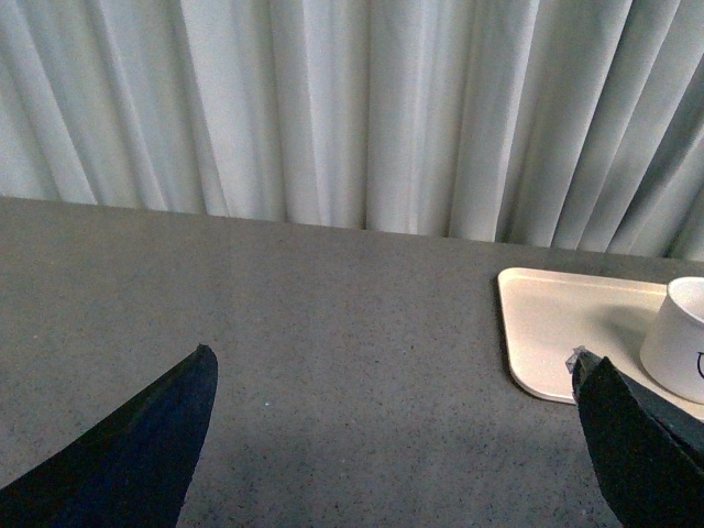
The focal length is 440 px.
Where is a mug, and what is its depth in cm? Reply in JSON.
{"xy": [682, 341], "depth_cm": 37.9}
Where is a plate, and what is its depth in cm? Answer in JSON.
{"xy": [562, 319], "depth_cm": 50.9}
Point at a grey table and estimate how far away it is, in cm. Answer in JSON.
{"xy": [275, 330], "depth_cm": 48.3}
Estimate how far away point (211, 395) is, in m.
0.098
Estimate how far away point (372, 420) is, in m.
0.379
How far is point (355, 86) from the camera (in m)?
0.607
